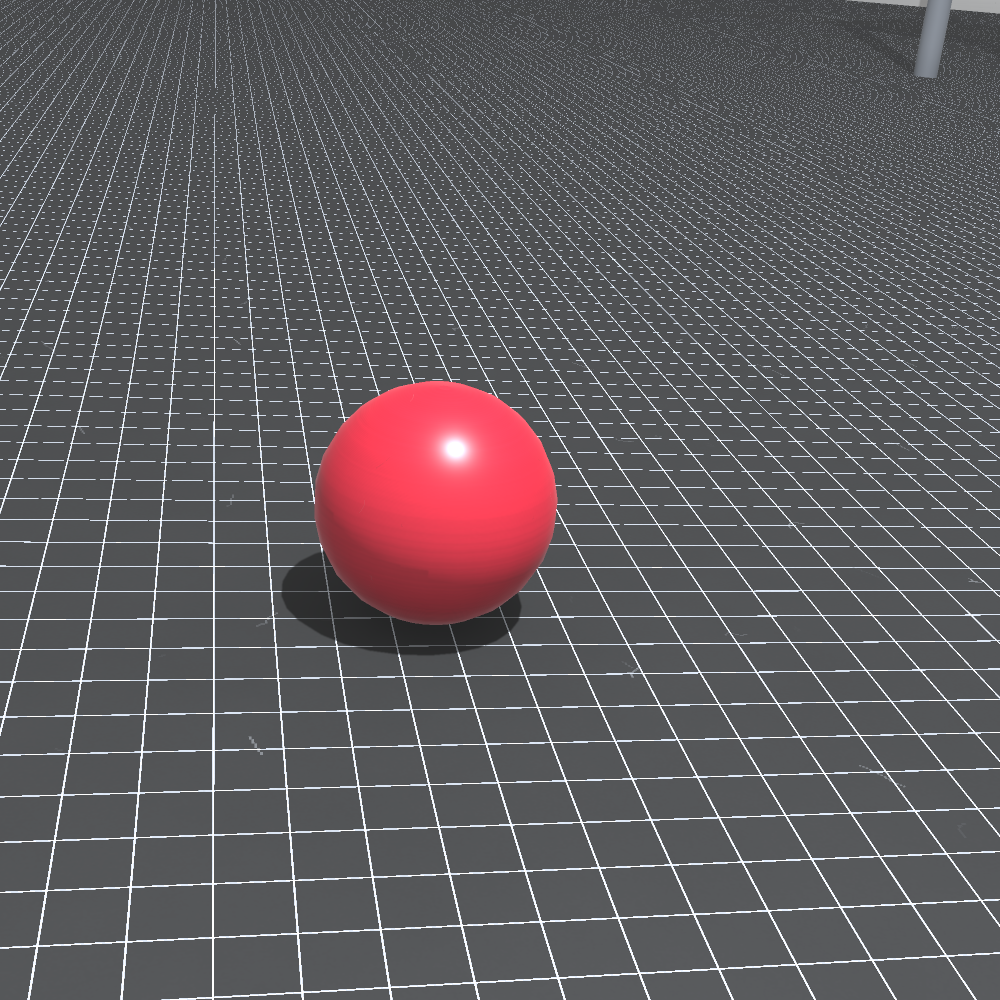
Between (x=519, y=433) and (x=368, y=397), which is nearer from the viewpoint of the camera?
(x=519, y=433)

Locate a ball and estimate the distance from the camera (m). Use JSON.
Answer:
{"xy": [435, 502], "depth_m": 0.305}

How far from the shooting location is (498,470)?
311 mm

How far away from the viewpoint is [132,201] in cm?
72.3

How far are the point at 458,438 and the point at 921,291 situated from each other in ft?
1.482

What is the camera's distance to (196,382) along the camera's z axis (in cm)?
48.0

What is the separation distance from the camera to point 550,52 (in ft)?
5.255

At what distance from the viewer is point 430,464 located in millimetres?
307

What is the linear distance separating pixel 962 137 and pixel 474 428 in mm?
1063

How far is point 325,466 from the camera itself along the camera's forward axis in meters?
0.322

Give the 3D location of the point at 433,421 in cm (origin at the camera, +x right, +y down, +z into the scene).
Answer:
(-1.4, -1.7, 31.2)

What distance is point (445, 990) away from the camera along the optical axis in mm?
227

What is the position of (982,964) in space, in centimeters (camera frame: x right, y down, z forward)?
(8.2, 7.9, 24.4)

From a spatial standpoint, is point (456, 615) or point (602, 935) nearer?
point (602, 935)

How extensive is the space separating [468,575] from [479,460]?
0.083 ft

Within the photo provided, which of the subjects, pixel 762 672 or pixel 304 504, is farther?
pixel 304 504

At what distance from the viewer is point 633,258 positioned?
70.7 cm

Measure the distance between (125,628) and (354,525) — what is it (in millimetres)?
59
